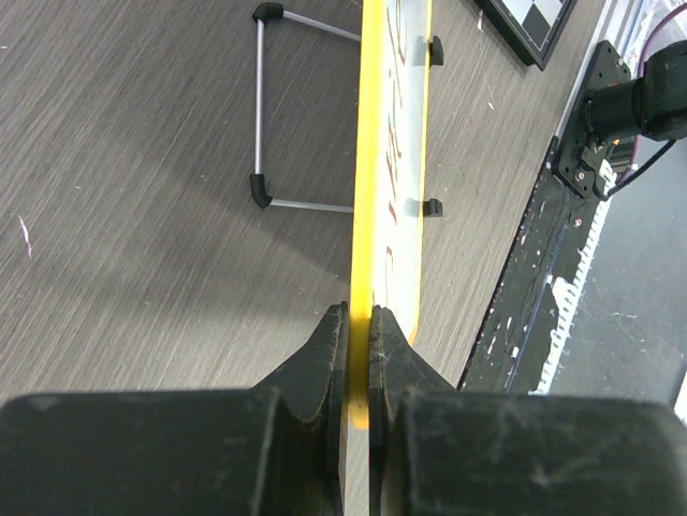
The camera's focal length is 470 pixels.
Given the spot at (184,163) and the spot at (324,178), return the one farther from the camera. spot at (324,178)
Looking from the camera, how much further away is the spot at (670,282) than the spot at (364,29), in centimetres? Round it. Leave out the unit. 52
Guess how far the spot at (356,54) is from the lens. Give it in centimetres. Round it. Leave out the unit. 40
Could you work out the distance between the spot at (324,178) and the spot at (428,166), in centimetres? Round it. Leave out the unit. 11
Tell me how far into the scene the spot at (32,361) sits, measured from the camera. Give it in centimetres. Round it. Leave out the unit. 29
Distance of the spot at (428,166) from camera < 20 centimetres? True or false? false
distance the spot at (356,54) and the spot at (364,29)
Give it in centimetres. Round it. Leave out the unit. 29
